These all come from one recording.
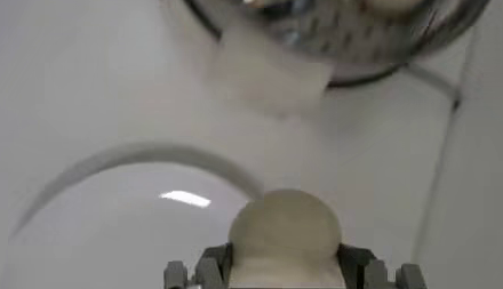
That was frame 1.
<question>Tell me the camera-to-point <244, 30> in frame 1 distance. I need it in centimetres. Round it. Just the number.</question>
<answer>26</answer>
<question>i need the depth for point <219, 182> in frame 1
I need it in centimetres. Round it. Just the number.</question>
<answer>44</answer>
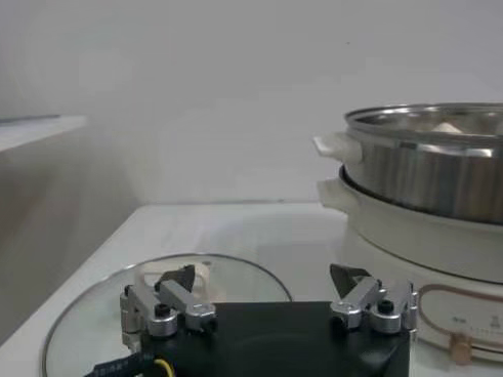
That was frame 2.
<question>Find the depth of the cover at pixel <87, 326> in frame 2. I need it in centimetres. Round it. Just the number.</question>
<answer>40</answer>
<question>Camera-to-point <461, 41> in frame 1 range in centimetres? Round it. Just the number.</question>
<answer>57</answer>
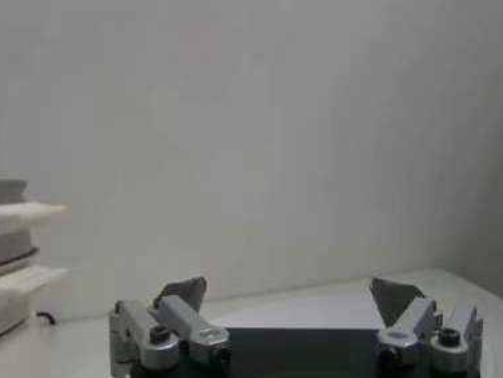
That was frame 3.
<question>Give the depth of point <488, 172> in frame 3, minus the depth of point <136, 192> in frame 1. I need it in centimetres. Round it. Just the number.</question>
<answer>29</answer>
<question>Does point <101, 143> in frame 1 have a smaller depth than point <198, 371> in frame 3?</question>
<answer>no</answer>
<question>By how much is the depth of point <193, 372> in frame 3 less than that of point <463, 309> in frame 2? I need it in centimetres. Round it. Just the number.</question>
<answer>17</answer>
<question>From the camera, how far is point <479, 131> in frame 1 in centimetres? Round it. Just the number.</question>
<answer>50</answer>
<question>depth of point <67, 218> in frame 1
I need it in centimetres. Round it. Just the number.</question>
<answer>40</answer>
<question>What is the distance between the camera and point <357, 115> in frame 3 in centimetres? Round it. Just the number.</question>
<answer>71</answer>
